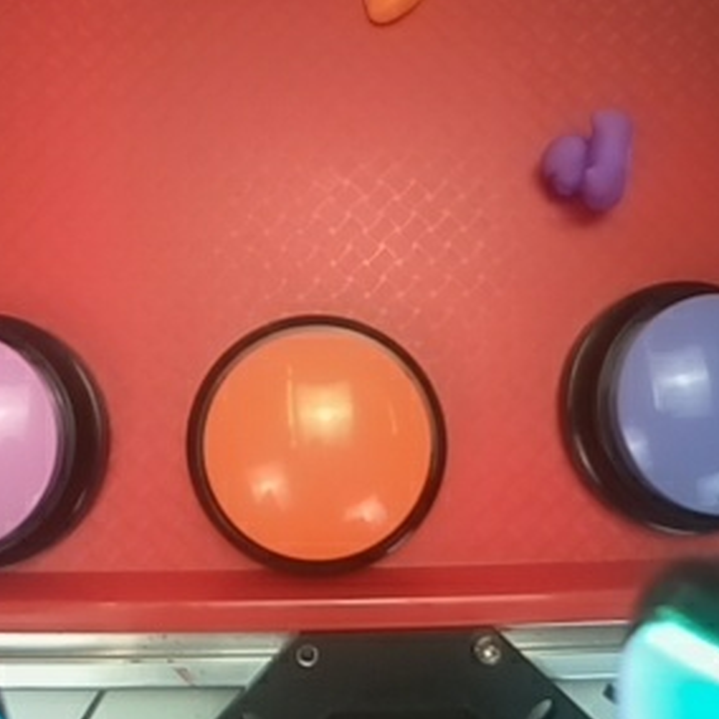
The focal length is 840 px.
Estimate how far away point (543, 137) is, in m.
0.300
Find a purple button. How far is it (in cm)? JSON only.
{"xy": [715, 381], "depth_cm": 25.9}
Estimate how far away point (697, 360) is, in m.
0.260
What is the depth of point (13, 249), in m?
0.295
